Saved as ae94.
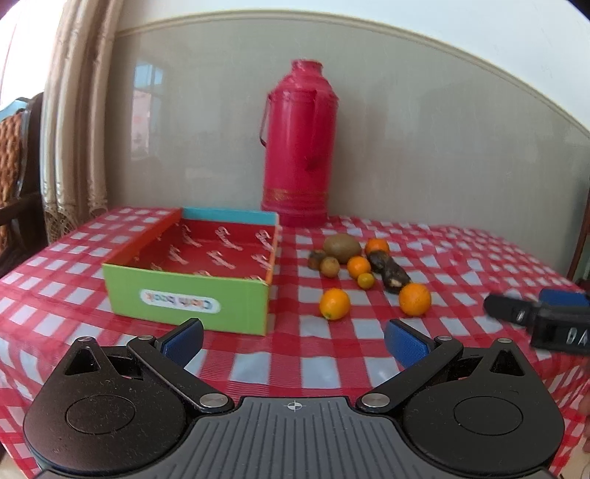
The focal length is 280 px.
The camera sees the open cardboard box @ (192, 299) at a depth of 8.9 in.
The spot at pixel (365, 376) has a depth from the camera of 8.1 in.
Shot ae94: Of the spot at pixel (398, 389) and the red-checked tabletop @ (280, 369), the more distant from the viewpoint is the red-checked tabletop @ (280, 369).
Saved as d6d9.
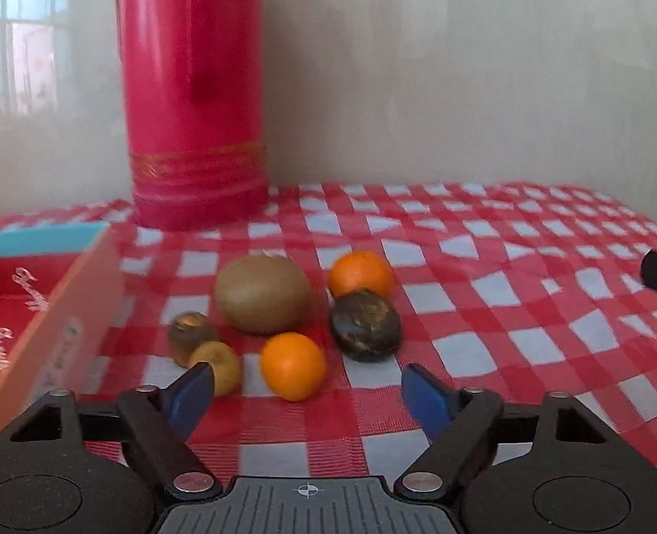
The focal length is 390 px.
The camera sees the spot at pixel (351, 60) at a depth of 17.4 in.
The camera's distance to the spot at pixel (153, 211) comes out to 13.6 in.
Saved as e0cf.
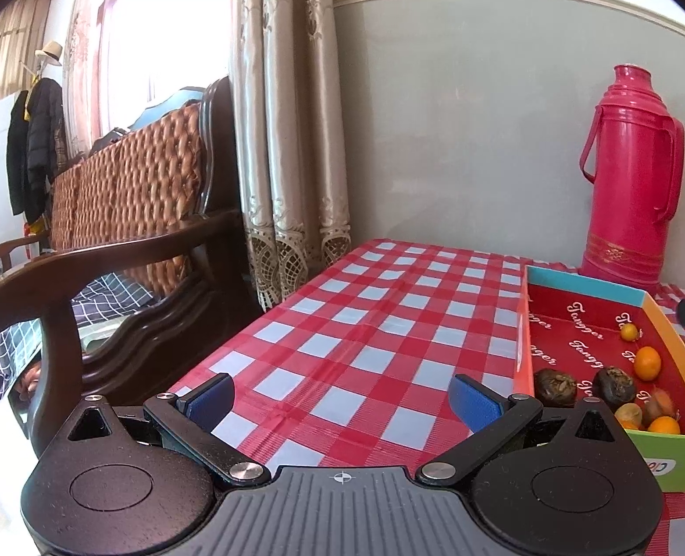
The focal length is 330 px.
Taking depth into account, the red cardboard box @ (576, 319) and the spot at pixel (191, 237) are 24.7 in apart.
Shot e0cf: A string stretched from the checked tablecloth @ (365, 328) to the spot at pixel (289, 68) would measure 18.9 in.
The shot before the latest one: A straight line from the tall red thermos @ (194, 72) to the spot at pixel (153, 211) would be 5.6 in long.
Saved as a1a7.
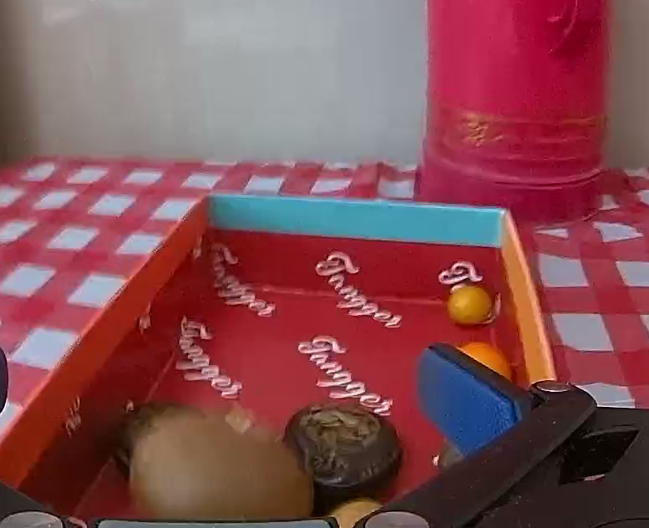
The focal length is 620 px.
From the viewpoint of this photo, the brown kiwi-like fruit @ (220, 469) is 7.2 in away.
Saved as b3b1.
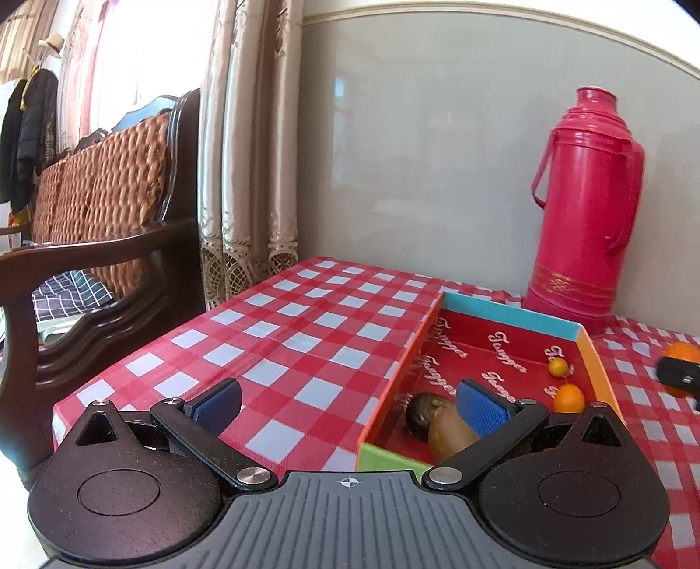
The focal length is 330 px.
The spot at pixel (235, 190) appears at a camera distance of 21.7 in.
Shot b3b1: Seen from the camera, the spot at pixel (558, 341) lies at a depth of 11.8 in.
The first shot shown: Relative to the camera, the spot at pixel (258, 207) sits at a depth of 27.3 in.
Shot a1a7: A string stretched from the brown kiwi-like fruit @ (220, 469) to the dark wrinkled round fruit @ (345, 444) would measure 2.0 in.
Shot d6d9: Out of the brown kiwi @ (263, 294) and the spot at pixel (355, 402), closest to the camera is the spot at pixel (355, 402).
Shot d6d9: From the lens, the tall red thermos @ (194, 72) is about 10.6 in away.
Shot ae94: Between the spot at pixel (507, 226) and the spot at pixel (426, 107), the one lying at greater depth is the spot at pixel (507, 226).
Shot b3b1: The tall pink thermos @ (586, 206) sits 12.9 in from the camera.
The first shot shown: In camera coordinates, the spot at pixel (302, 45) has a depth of 21.5 in.
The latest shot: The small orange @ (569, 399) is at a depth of 8.7 in.
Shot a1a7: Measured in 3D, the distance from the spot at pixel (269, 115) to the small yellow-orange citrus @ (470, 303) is 13.1 in.
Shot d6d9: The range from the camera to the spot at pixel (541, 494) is 2.0 in.
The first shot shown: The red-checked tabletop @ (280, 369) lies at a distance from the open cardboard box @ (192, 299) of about 3.8 in.
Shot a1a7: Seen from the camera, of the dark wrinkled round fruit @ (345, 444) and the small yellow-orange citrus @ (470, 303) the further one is the small yellow-orange citrus.
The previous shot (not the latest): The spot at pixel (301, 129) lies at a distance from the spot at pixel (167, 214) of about 7.0 in.
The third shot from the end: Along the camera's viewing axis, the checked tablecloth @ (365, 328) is 13.0 in out.
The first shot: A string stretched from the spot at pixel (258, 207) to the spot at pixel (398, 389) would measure 26.0 in.
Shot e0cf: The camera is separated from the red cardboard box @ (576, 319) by 12.1 in.
